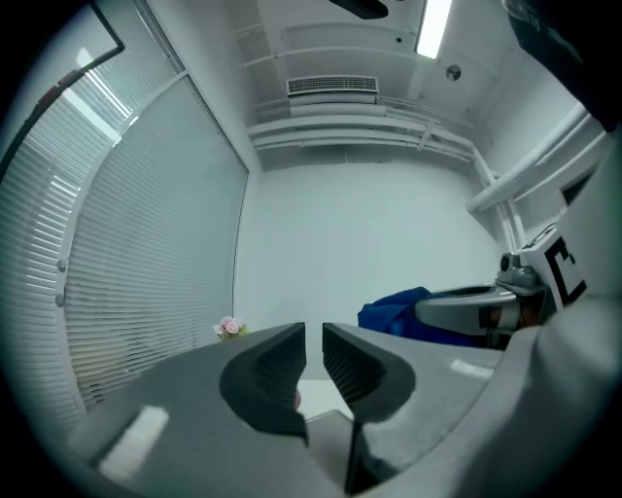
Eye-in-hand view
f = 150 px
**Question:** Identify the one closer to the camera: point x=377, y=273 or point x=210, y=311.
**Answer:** point x=210, y=311

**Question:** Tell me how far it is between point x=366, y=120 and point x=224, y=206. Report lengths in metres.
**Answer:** 1.65 m

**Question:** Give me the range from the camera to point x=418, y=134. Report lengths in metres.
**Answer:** 1.29 m

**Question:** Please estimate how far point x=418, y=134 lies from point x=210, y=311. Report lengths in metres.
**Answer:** 2.73 m

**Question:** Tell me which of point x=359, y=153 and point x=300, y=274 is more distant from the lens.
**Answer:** point x=359, y=153

